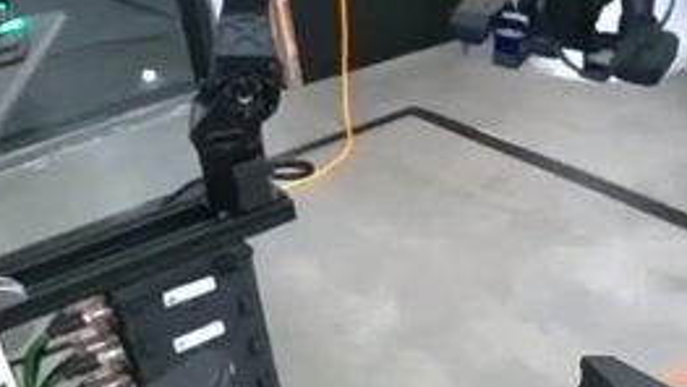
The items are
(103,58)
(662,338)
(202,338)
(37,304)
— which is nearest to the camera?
(37,304)

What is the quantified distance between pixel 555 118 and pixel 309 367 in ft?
5.432

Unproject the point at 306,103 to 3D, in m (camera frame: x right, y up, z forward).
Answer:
(-0.161, 0.387, 3.707)

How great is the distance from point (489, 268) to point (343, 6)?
1.802m

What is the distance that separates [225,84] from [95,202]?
2.408 meters

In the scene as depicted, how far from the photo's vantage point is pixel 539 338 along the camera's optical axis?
1.983 m

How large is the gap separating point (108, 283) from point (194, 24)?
3098 millimetres

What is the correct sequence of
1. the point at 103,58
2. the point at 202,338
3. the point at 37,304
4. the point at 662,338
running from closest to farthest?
the point at 37,304, the point at 202,338, the point at 662,338, the point at 103,58

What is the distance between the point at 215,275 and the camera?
70.4 centimetres

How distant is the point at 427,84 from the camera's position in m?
3.724

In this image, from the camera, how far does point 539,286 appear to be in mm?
2190

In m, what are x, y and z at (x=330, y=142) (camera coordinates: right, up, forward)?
(-0.052, 0.191, 3.249)

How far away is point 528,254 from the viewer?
92.03 inches

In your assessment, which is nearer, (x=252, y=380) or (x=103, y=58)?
(x=252, y=380)

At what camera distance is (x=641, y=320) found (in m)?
1.992

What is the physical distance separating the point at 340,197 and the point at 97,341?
2159 mm

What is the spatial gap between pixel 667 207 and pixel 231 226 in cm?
202.9

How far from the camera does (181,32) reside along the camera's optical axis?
376.3 cm

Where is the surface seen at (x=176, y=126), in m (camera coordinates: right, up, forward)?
(-0.702, 0.276, 3.550)

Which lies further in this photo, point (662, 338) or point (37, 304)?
point (662, 338)

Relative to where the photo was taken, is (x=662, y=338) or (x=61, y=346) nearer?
(x=61, y=346)

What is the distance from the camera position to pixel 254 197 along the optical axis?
72.2 centimetres

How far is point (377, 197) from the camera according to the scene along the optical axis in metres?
2.802
